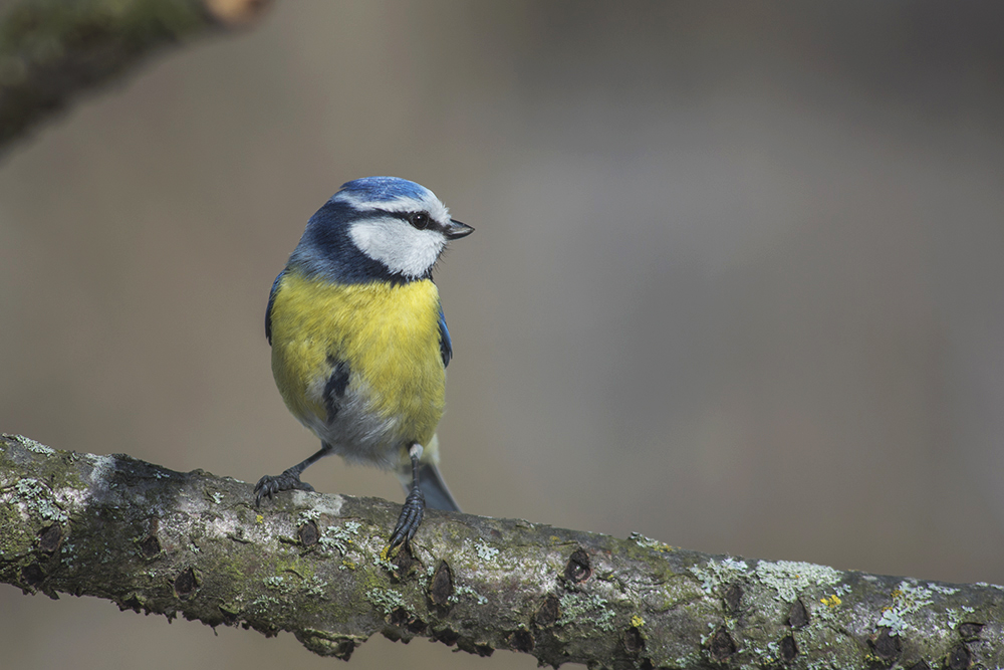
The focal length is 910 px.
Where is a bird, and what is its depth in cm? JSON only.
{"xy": [368, 340], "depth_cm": 22.5}
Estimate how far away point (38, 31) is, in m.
0.116
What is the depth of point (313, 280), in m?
0.230
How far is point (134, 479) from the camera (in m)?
0.187
